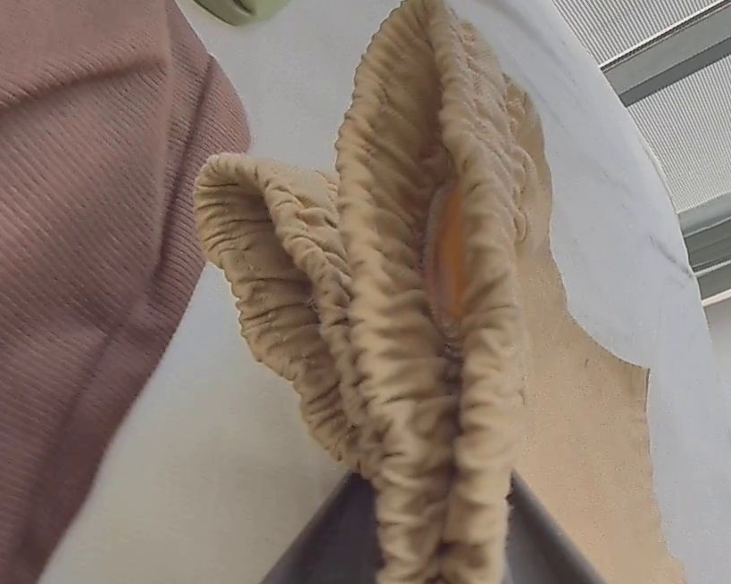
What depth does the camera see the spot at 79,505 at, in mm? roughly 120 millimetres
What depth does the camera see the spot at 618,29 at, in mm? roughly 1122 millimetres
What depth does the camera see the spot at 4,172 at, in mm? roughly 98 millimetres
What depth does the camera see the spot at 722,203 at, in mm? roughly 1475 millimetres
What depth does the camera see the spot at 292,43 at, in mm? roughly 225 millimetres
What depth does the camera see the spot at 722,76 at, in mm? roughly 1084 millimetres
